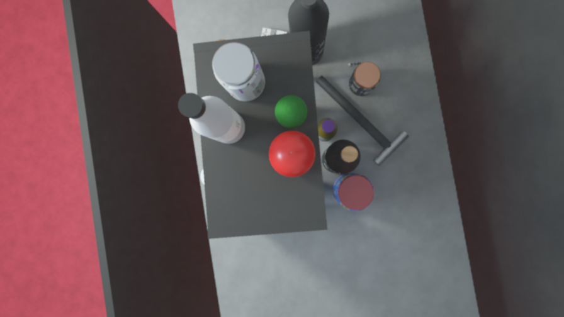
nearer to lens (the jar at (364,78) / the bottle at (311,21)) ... bottle
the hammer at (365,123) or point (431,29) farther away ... point (431,29)
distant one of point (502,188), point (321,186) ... point (502,188)
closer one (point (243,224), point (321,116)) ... point (243,224)
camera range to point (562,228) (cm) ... 75
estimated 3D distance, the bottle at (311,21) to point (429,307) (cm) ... 78
